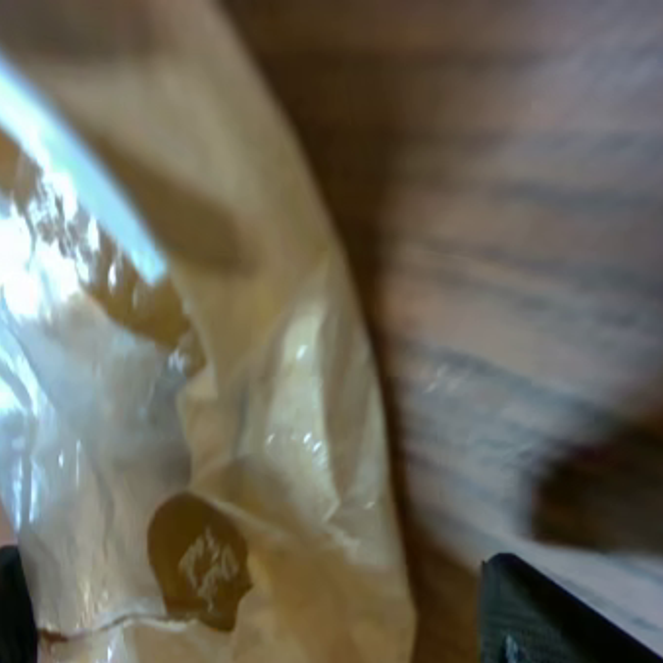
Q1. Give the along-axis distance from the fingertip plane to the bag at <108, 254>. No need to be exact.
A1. 0.01 m

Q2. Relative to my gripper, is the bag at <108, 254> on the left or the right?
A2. left

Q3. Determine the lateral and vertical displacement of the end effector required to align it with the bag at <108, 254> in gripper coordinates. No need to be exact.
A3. 0.02 m left; 0.05 m up

